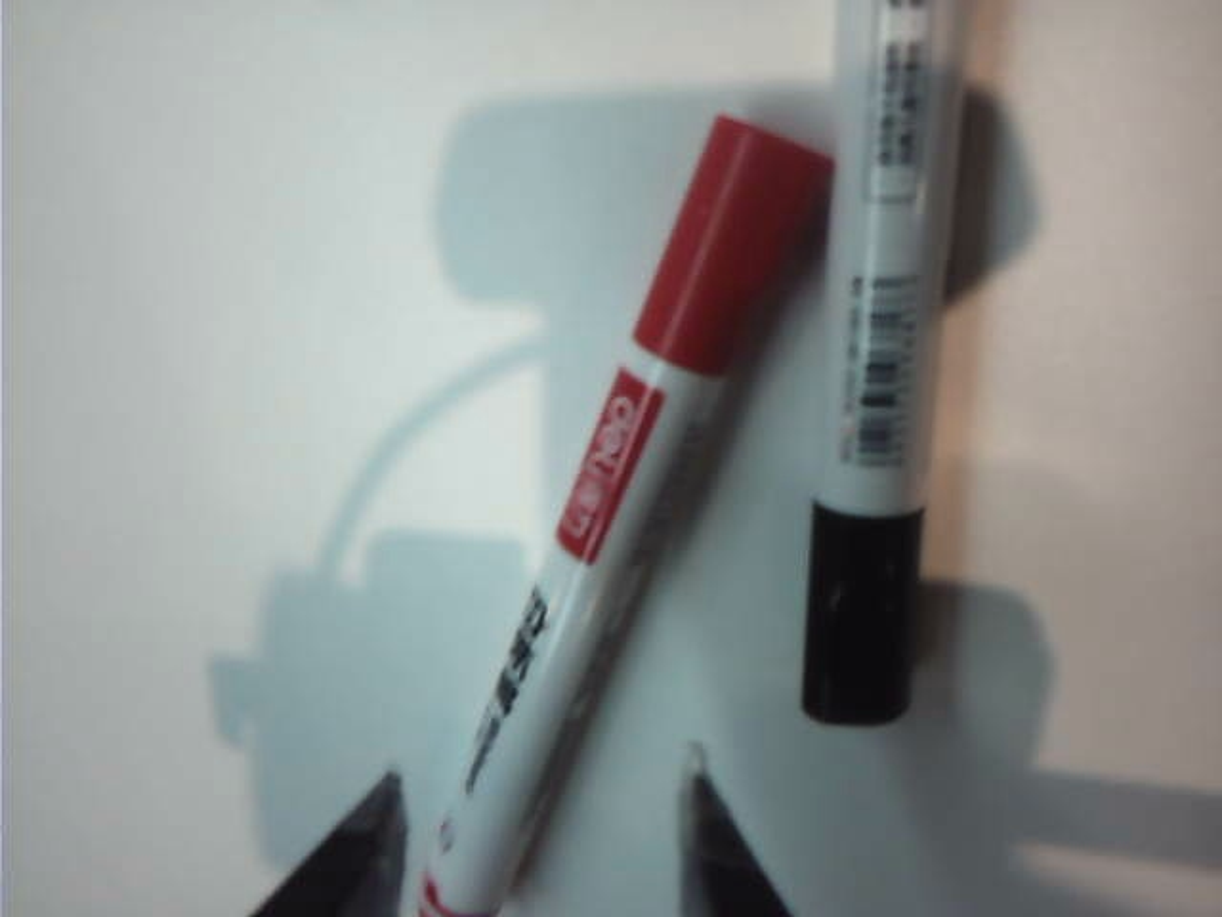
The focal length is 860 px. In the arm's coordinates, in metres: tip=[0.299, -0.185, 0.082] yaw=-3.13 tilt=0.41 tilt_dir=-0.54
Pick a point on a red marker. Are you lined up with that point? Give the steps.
Red marker: pixel (631, 480)
Going straight down, the gripper lands at: (680, 611)
Gap right in the image ~ -0.004 m
Gap up in the image ~ 0.027 m
Image right, in the arm's axes = (cos(yaw), sin(yaw)) = (cos(-3.13), sin(-3.13)) = (-1.000, -0.012)
Image up, in the arm's axes = (-sin(yaw), cos(yaw)) = (0.012, -1.000)
Move = gap right * image right + gap up * image up = -0.004 * (-1.000, -0.012) + 0.027 * (0.012, -1.000) = (0.004, -0.027) m
Goal = tip + move = (0.299, -0.185) + (0.004, -0.027) = (0.303, -0.212) m
Length of the move = sqrt(0.004**2 + (-0.027)**2) = 0.027 m
Lined up (within 0.02 m)? 0.027 >= 0.02, so no
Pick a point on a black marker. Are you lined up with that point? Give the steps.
Black marker: pixel (869, 383)
Going straight down, the gripper lands at: (680, 611)
Gap right in the image ~ 0.026 m
Gap up in the image ~ 0.043 m
Image right, in the arm's axes = (cos(yaw), sin(yaw)) = (cos(-3.13), sin(-3.13)) = (-1.000, -0.012)
Image up, in the arm's axes = (-sin(yaw), cos(yaw)) = (0.012, -1.000)
Move = gap right * image right + gap up * image up = 0.026 * (-1.000, -0.012) + 0.043 * (0.012, -1.000) = (-0.025, -0.043) m
Goal = tip + move = (0.299, -0.185) + (-0.025, -0.043) = (0.274, -0.228) m
Length of the move = sqrt((-0.025)**2 + (-0.043)**2) = 0.050 m
Lined up (within 0.02 m)? 0.050 >= 0.02, so no
